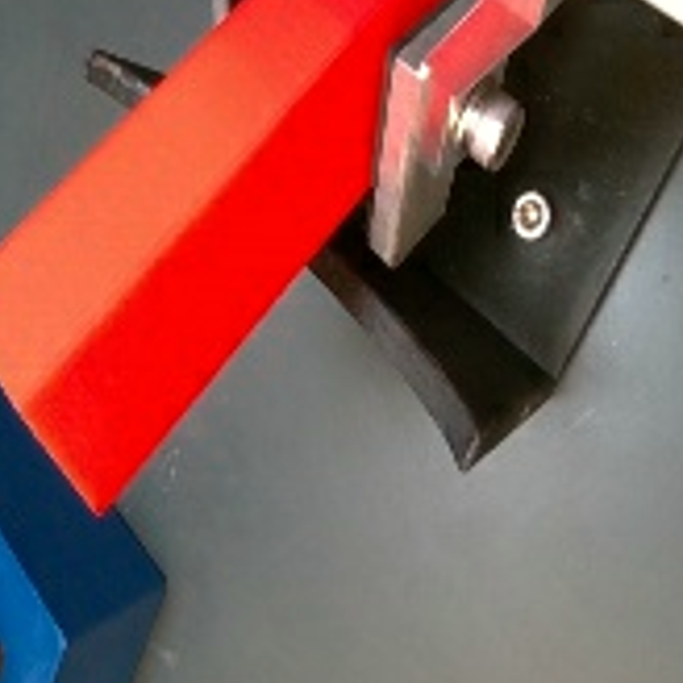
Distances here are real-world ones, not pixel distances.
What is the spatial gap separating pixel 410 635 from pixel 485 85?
135mm

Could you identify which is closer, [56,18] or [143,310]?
[143,310]

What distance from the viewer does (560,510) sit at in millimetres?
186

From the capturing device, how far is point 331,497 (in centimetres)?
21.9

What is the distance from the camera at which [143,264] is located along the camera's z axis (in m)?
0.10

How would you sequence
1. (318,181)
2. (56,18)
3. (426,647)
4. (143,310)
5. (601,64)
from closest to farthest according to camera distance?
(143,310)
(318,181)
(601,64)
(426,647)
(56,18)

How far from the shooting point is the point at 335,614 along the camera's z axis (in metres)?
0.22

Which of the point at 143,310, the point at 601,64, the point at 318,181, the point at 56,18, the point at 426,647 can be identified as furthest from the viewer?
the point at 56,18

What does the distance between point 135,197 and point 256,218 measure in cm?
2.1

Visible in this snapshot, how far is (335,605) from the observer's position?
0.724 ft

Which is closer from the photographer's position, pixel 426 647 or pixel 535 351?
pixel 535 351

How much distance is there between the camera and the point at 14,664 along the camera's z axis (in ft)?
0.73

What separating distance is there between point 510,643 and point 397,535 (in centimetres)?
3.9

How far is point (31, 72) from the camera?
0.920 feet

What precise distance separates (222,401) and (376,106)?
0.13 meters

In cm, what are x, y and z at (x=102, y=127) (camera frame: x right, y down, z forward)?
(-10.0, -6.7, 26.1)

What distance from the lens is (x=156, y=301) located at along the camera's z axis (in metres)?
0.10

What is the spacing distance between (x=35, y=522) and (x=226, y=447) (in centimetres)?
7.5

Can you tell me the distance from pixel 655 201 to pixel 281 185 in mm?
104

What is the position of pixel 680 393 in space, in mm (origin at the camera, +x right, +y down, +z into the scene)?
(84, 9, 171)

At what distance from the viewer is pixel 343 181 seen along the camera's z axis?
12.9 cm

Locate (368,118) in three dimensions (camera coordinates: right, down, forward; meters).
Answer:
(0.005, -0.034, 0.130)

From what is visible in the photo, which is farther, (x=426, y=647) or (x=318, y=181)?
(x=426, y=647)
